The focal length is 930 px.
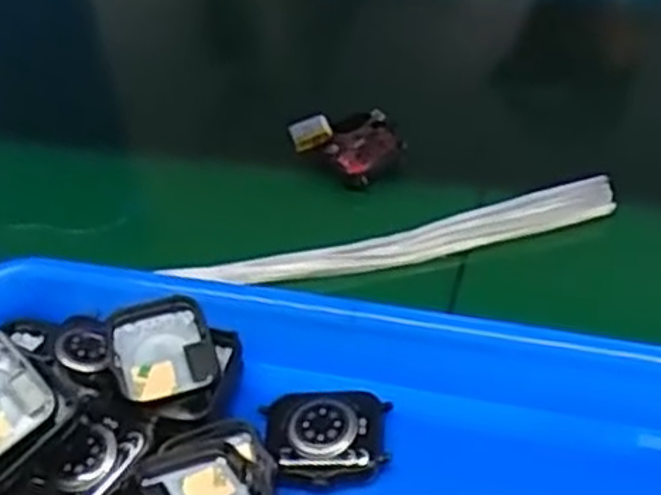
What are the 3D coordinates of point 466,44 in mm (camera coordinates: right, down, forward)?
(385, -576, 2632)

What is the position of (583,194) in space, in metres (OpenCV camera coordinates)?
(0.115, -0.024, 0.421)

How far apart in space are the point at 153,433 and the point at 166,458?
0.012 m

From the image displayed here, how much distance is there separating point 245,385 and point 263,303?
32mm

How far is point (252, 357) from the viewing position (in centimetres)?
36.2

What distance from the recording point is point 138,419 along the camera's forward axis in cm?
33.4

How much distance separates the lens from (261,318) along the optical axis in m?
0.363

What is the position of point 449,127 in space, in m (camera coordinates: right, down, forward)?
(0.360, -0.362, 2.810)

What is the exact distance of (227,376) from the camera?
0.353 metres

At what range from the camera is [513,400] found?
345 mm

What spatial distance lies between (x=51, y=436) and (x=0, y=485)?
0.022 m

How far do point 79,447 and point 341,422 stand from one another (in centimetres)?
9.1

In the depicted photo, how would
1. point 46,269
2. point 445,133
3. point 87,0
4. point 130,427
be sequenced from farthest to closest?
1. point 445,133
2. point 87,0
3. point 46,269
4. point 130,427

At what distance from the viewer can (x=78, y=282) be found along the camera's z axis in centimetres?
40.7

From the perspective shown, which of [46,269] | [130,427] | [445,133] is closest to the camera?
[130,427]

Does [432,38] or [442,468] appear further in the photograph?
[432,38]

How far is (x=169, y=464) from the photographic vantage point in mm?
319

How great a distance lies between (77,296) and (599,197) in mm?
236

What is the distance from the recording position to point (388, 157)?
0.456 metres

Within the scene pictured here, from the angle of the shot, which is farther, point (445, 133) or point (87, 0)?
point (445, 133)

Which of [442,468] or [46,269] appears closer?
[442,468]

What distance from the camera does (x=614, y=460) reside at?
1.071 ft
